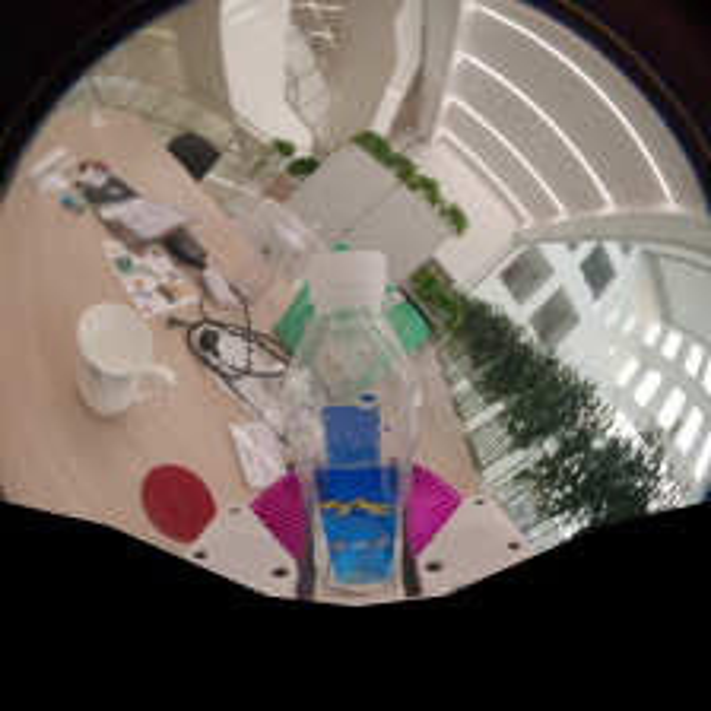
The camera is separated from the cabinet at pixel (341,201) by 2527mm.
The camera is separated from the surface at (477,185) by 5830mm.
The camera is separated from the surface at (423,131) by 5448mm.
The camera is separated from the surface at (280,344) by 592mm.
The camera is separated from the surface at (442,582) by 52mm.
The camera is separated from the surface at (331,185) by 2477mm.
